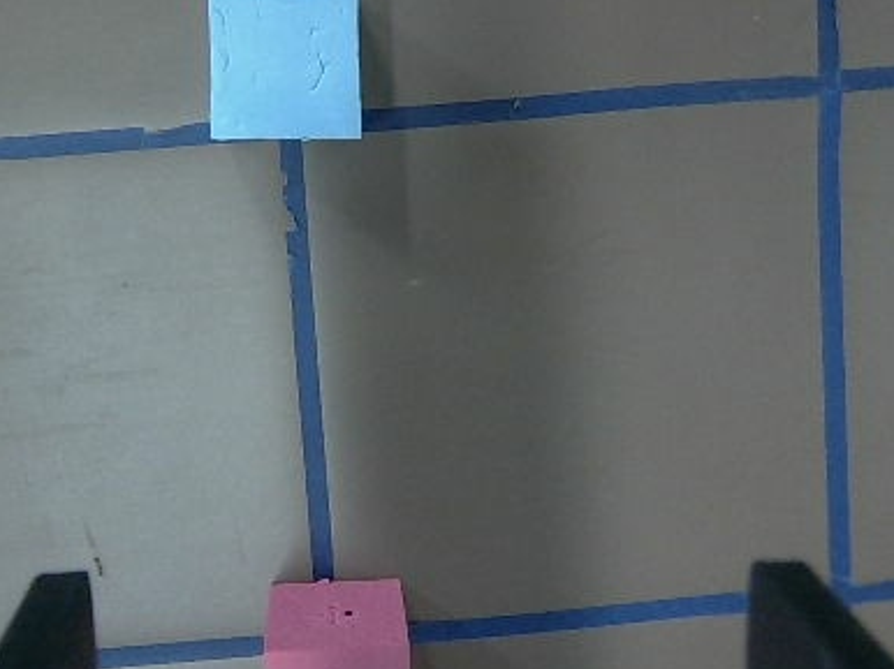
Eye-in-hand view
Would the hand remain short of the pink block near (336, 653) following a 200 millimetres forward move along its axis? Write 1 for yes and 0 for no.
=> 1
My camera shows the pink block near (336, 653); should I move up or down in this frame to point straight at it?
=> down
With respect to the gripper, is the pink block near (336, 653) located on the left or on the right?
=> left
